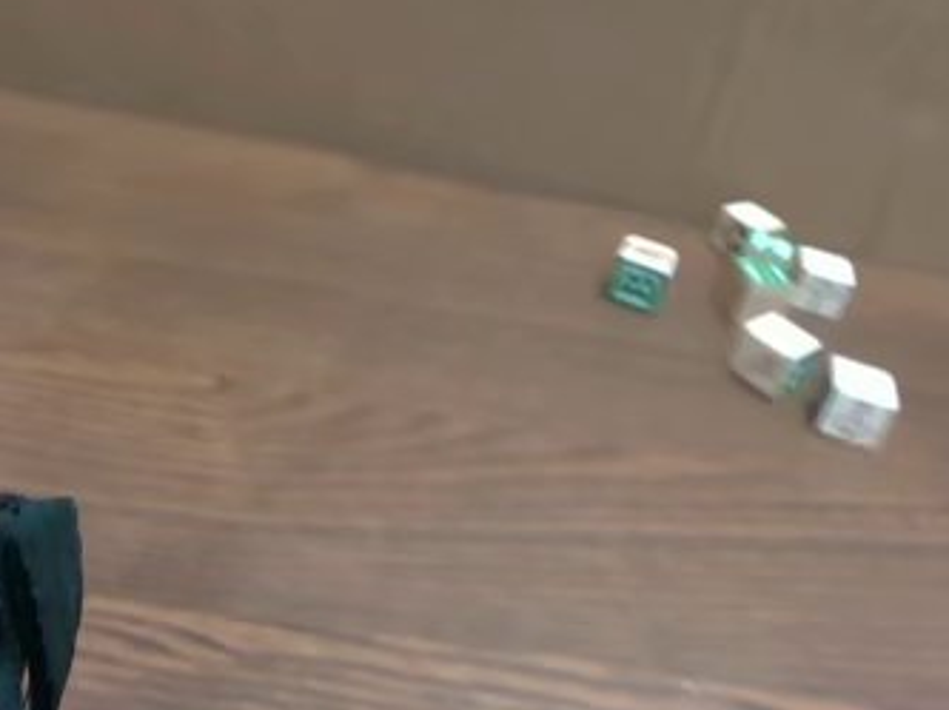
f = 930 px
the cream cube seen at (x=856, y=409) breadth:
3.6 centimeters
the cream cube seen at (x=856, y=409) camera range:
45.4 centimeters
